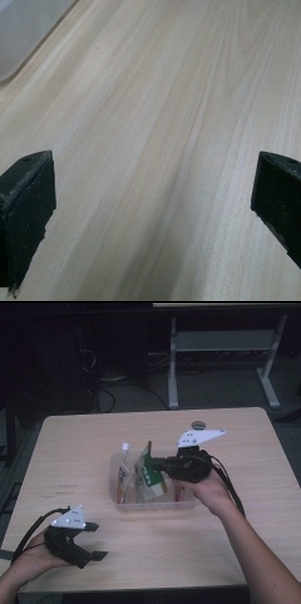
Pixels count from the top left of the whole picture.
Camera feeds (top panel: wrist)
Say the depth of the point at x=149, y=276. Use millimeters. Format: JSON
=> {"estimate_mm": 127}
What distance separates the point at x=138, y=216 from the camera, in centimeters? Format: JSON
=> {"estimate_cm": 13.8}
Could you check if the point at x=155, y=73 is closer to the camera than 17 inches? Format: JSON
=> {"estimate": true}
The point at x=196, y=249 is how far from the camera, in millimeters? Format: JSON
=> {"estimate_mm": 136}
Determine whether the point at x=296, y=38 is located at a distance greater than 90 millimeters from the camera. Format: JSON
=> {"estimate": true}
